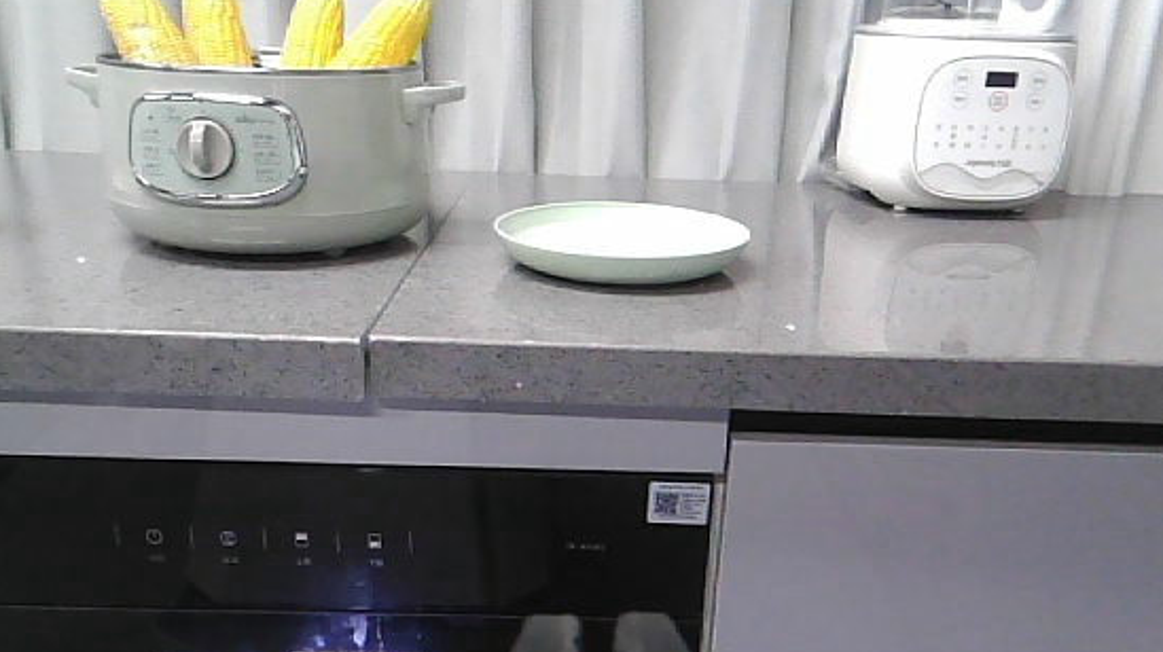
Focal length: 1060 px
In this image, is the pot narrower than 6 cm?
No
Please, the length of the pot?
22.7 cm
